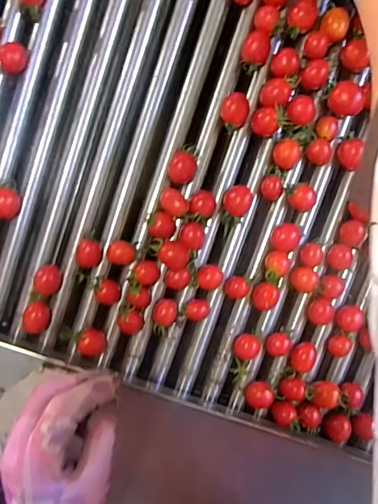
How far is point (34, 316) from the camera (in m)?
0.431
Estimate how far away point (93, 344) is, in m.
0.432
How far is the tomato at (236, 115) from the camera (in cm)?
42.3
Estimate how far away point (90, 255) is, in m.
0.422
